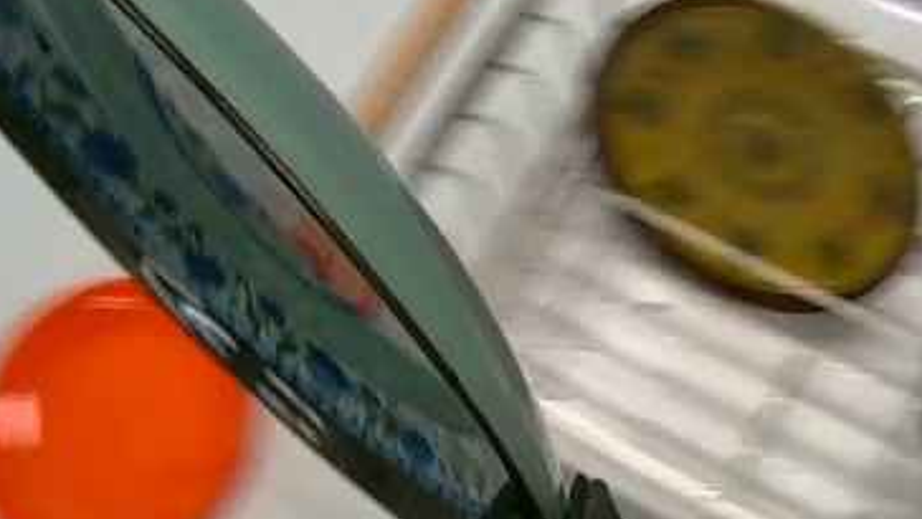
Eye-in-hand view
The orange plate @ (112, 429) has a depth from the camera of 50.3 centimeters.
Width-wise, the yellow plate @ (743, 122) comes in at 13.4 centimeters.
The distance of the blue-patterned plate @ (18, 3) from the dish rack @ (756, 439) is about 35.9 centimeters.
From the lens, the blue-patterned plate @ (18, 3) is about 14.7 centimeters away.
Of the yellow plate @ (743, 122) and the dish rack, the shallower in depth is the yellow plate.
